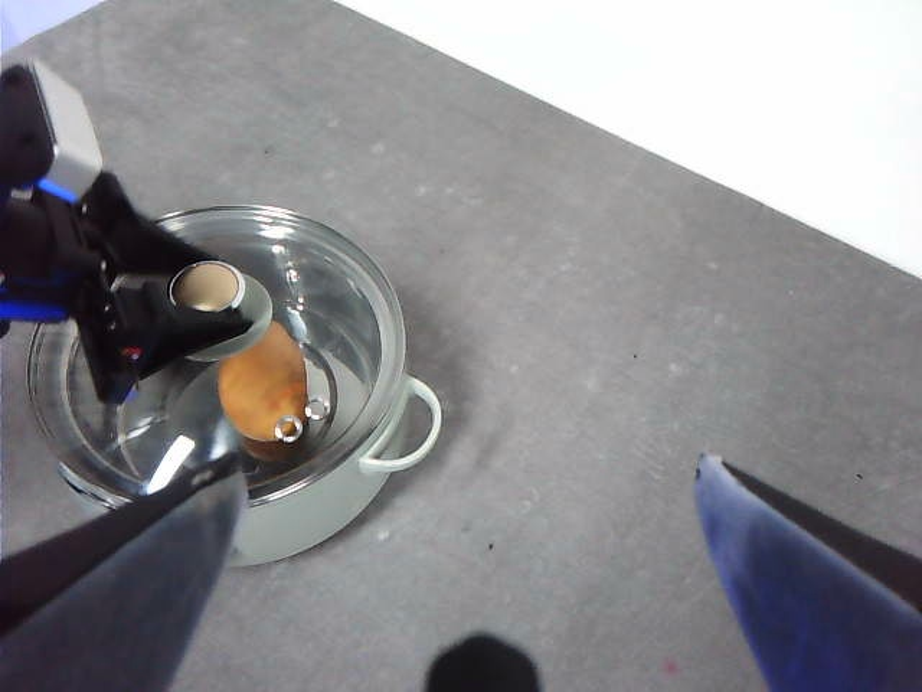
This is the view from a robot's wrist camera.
Question: How long is a straight line from the fingertips to the orange-brown potato at x=260, y=385, in metres? Digits only.
Answer: 0.353

Question: Could you tell me the side and height adjustment to line the gripper up with the pot at x=323, y=503, in metres?
Answer: 0.098 to the left / 0.183 down

Question: Please say if the lid at x=339, y=297 is on the left or right of the tool.
Answer: left

Question: Let me know the depth of the lid at x=339, y=297. Use metres. Digits only.
Answer: 0.503

Question: The pot at x=323, y=503: how far in front of the fingers, along the direction the hand points, in metres? Digits only.
Answer: 0.249

